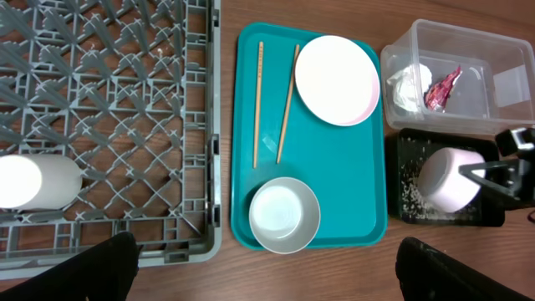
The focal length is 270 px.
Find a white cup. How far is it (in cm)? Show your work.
Pixel: (38, 183)
Opposite edges: (41, 154), (41, 209)
Span in pixels = 209 - 154 = 55 px
True span: about 6.5 cm
Depth = focal length * true span / span in pixels = 270 * 6.5 / 55 = 31.9 cm
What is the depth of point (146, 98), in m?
0.439
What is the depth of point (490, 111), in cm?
64.8
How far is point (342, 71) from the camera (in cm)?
55.5
